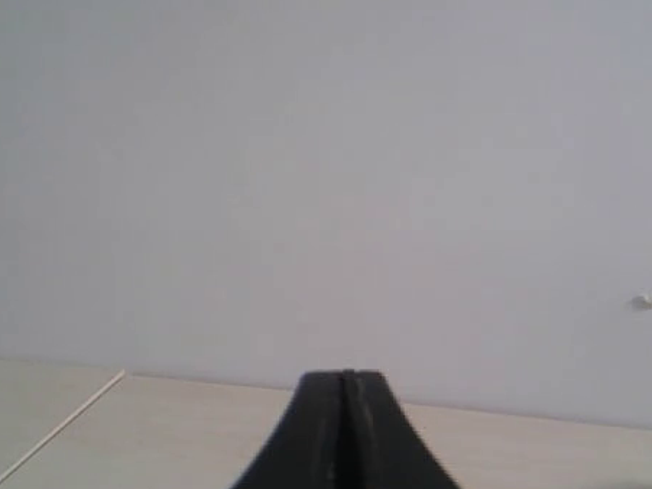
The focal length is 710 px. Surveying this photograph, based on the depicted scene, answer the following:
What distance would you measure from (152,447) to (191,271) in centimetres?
16.8

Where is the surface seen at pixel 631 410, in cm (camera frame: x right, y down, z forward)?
(27.5, 14.9, 64.4)

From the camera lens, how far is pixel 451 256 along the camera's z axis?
0.632m

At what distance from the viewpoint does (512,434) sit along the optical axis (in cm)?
64.0

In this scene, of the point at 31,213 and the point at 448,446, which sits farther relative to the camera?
the point at 31,213

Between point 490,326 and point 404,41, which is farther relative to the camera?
point 490,326

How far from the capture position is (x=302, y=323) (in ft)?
2.254

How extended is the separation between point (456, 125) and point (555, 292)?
17.2 cm

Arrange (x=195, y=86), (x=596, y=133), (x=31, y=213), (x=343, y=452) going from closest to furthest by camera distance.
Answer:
1. (x=343, y=452)
2. (x=596, y=133)
3. (x=195, y=86)
4. (x=31, y=213)

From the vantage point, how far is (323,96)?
0.609 m

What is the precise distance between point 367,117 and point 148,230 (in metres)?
0.242

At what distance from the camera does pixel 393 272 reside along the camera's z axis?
0.649 m

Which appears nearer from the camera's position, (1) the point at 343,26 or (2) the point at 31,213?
(1) the point at 343,26

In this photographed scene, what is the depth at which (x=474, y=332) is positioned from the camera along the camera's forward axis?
651 millimetres

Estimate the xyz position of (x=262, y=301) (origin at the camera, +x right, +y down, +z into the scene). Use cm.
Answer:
(-6.1, 5.5, 68.9)

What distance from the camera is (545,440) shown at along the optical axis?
63.3cm

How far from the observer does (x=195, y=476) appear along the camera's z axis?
571mm

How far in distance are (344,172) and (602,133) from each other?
0.215 m

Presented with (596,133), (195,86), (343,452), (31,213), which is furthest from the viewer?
(31,213)

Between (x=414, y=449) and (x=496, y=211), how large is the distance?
540 mm

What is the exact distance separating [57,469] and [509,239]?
41.8 cm

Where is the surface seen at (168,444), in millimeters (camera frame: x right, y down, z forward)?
(-135, 171, 617)

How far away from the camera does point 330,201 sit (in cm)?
64.0
